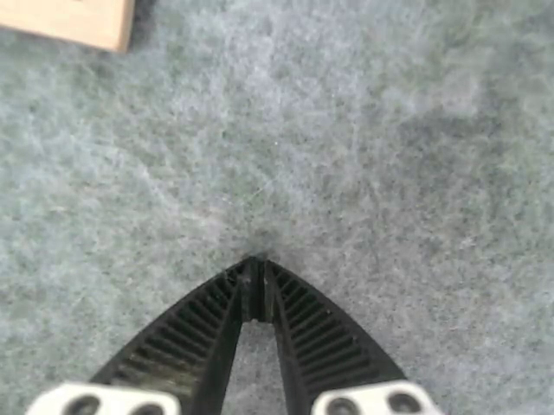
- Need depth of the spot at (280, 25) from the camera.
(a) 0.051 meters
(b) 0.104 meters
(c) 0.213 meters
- b
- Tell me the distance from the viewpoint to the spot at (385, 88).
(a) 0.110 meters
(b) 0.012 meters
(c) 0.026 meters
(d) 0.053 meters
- a
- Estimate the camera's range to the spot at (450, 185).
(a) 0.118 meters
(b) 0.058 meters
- a
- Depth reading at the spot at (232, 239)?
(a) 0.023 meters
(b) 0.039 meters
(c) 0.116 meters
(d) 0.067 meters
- c
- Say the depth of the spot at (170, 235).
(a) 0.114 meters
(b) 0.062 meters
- a
